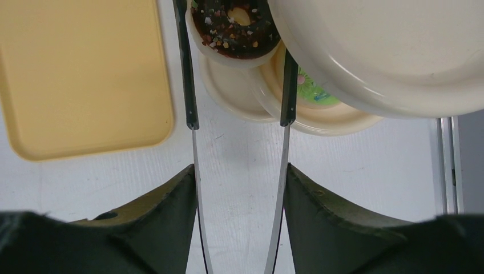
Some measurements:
Q: how much distance between gripper fingers and the green flower pastry at (311,92)
I need it in cm.
A: 8.2 cm
Q: Quick sanity check: is the round pastry at (232,25) closer than 4 cm to the end effector tips? Yes or no?
A: no
Q: you're the gripper. is the yellow tray at (86,100) less than 70 cm from your fingertips? Yes or no?
A: yes
